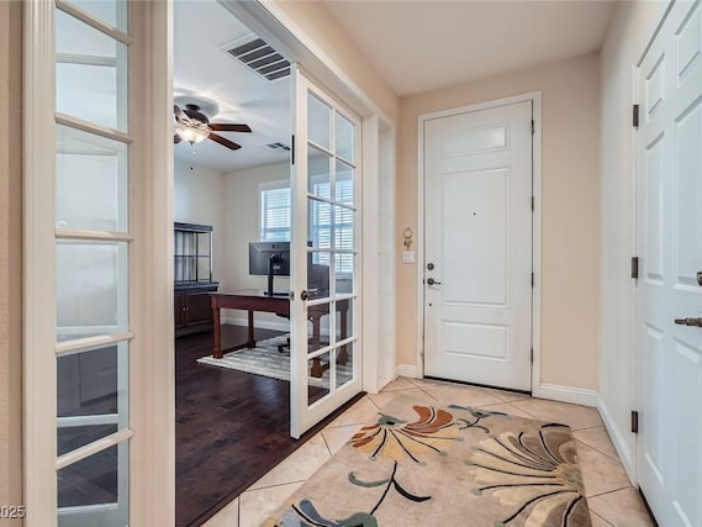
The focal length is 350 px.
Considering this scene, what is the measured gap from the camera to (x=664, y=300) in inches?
56.7

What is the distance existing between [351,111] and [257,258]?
2085 millimetres

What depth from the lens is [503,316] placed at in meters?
2.99

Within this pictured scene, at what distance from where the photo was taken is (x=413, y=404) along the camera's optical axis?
8.99ft

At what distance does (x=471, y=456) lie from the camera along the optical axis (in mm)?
1992

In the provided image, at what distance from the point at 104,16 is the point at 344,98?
1.71m

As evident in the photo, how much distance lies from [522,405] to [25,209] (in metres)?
3.07

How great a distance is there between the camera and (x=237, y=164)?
5.89 meters

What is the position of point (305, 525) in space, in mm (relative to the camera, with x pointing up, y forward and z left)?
(-1078, 1460, 188)

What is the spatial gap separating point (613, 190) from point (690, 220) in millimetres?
1137

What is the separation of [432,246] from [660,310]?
1.88 meters

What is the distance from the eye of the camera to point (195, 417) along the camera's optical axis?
8.21ft

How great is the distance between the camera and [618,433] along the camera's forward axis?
6.74 feet

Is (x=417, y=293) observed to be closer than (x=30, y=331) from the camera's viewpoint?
No

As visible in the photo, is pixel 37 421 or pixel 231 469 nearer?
pixel 37 421

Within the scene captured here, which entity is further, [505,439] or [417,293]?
[417,293]

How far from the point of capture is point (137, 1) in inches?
48.5

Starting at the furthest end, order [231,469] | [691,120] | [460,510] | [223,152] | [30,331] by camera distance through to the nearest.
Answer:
[223,152] → [231,469] → [460,510] → [691,120] → [30,331]

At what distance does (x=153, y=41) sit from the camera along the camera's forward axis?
1.24 m

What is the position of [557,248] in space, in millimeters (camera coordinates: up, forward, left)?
(117, 2811, -1635)

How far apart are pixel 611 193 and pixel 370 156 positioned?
5.61 ft

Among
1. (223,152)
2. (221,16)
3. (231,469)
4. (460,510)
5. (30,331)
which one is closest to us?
(30,331)

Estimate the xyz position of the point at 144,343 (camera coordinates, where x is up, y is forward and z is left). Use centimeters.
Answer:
(-28, 123, 71)
